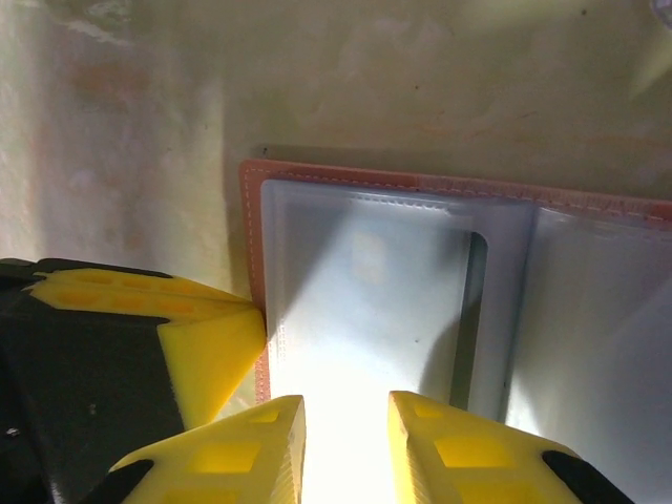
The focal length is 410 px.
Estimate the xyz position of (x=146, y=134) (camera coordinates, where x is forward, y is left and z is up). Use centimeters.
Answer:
(15.9, 7.5, 4.6)

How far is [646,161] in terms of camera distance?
0.229ft

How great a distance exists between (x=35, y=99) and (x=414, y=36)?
0.717ft

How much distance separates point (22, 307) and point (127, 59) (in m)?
0.107

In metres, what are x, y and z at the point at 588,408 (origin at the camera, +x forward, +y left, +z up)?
(0.074, -0.046, -0.029)

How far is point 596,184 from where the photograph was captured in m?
0.075

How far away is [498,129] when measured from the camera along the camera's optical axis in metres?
0.083

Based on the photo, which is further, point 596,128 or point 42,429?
point 42,429

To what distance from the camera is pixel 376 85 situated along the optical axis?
97 millimetres

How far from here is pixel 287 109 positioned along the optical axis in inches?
4.50

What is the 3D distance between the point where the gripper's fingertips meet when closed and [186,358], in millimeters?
44

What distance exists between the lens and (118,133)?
172 millimetres

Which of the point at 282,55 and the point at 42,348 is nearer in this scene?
the point at 42,348

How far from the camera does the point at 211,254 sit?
15.2 cm

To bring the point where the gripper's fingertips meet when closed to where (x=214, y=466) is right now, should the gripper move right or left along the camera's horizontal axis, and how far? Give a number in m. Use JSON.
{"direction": "left", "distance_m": 0.024}

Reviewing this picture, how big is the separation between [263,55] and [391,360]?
0.090 meters

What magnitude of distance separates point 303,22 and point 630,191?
0.276ft

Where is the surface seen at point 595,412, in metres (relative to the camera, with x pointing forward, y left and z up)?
(0.074, -0.047, -0.029)

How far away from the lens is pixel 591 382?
7.5cm

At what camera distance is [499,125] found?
3.25 inches

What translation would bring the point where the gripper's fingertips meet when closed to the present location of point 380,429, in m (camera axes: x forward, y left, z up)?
(0.012, -0.009, -0.009)

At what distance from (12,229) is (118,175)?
0.173 m

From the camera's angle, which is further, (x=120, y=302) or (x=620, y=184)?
(x=120, y=302)

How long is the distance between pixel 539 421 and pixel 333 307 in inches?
2.02

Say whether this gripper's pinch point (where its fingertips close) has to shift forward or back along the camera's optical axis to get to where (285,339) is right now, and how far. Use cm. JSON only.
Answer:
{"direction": "forward", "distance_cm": 2.8}
